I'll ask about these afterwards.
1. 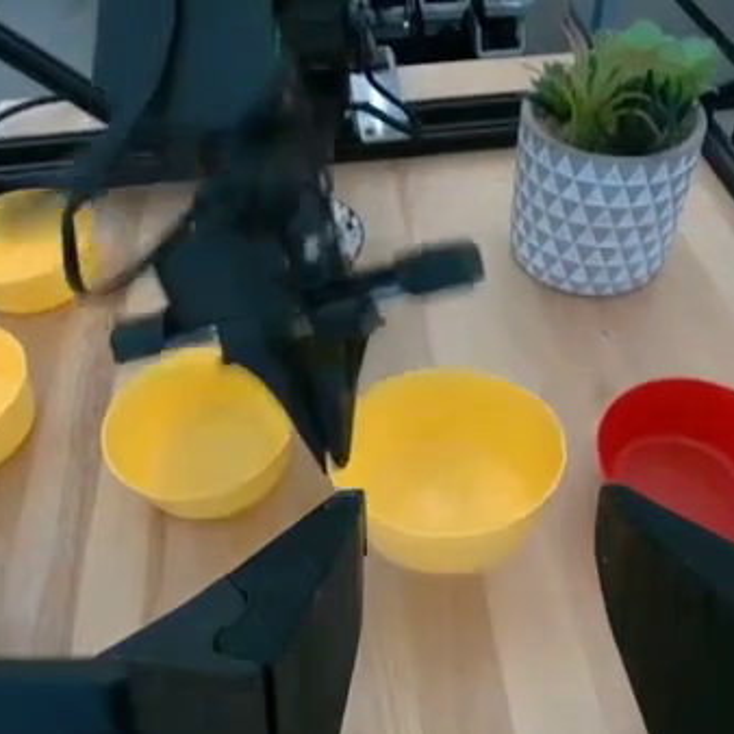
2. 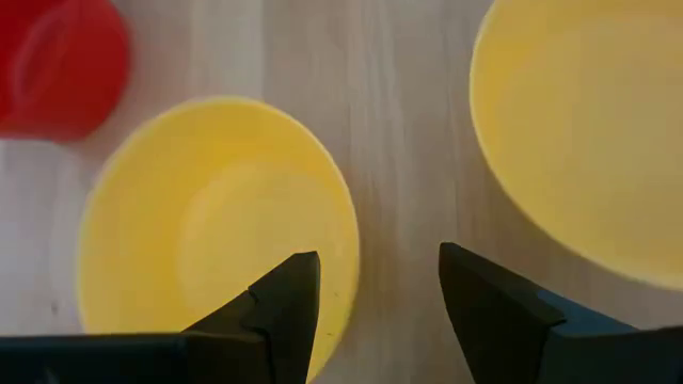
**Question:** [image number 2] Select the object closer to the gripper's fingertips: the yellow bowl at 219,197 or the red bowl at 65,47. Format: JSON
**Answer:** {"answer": "yellow bowl"}

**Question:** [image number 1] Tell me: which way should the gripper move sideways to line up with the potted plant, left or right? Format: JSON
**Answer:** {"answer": "right"}

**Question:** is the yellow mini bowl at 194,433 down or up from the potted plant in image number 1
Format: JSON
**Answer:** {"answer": "down"}

